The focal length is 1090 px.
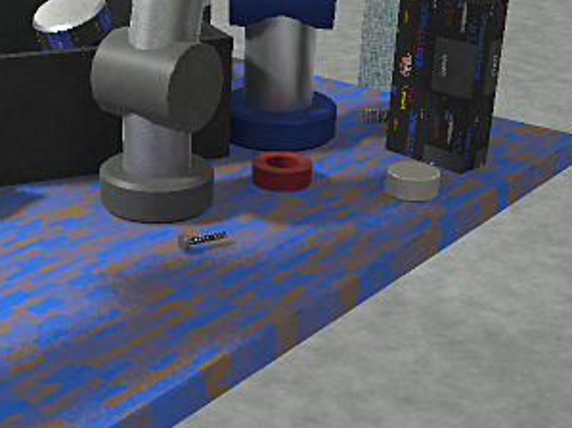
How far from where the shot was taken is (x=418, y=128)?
3.546 feet

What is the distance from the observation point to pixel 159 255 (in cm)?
86.1

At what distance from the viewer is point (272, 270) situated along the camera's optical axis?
2.779ft

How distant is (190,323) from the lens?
0.76 metres

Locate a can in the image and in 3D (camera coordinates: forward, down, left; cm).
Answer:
(73, 20), at (115.3, -20.8, 22.8)

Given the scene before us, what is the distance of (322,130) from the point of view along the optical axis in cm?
110.4

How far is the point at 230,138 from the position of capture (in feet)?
3.63

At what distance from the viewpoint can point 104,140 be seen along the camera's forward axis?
1.01m
